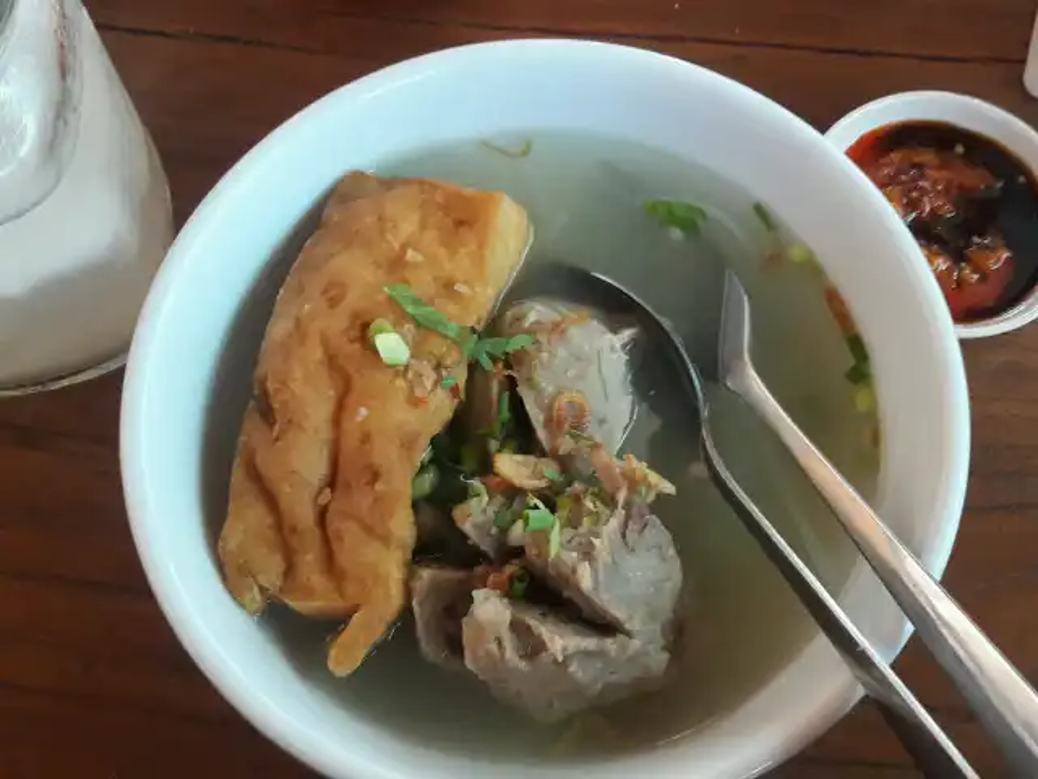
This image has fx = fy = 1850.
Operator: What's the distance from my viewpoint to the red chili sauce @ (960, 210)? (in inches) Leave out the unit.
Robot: 16.3
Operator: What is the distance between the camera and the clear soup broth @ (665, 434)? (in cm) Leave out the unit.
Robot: 37.9
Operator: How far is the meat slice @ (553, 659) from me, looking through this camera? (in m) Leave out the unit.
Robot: 0.333
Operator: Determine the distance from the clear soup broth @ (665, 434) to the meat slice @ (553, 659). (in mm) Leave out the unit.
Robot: 65
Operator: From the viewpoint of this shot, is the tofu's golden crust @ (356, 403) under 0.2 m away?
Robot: nope
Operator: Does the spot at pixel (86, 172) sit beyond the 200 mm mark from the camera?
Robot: yep
